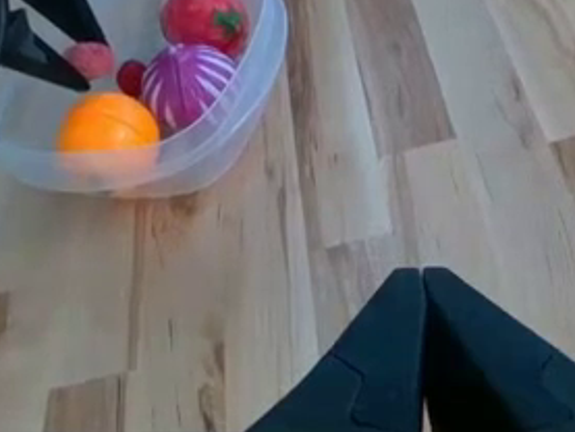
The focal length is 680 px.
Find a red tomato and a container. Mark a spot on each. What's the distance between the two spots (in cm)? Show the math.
Red tomato: at (206, 19), depth ≈ 39.2 cm
Container: at (21, 106), depth ≈ 42.3 cm
Gap across the image ≈ 13.3 cm
Depth gap = 42.3 - 39.2 = 3.1 cm
Distance = √(gap across the image² + depth gap²) = √(13.3² + 3.1²) = 13.7 cm
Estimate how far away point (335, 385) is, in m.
0.068
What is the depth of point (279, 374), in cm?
30.1
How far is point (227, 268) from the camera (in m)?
0.340
